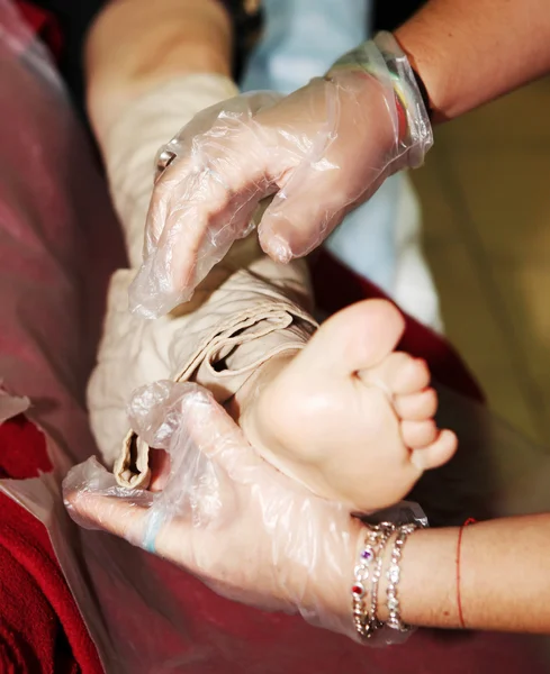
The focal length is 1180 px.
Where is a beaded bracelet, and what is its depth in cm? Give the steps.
Pixel: (375, 574)
Opposite edges: (367, 639), (389, 522)
Apparent size = √((389 − 367)² + (639 − 522)²) = 119 px
Actual size ≈ 5.8 cm
Distance from the camera = focal length × actual size / apparent size = 1180 × 5.8 / 119 = 57.5 cm
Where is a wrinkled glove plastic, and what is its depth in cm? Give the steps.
Pixel: (280, 167)
Opposite edges: (129, 293), (413, 80)
Apparent size = √((413 − 129)² + (293 − 80)²) = 355 px
Actual size ≈ 19.4 cm
Distance from the camera = focal length × actual size / apparent size = 1180 × 19.4 / 355 = 64.5 cm
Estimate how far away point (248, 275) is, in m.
0.691
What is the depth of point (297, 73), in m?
0.962
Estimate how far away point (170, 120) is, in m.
0.782
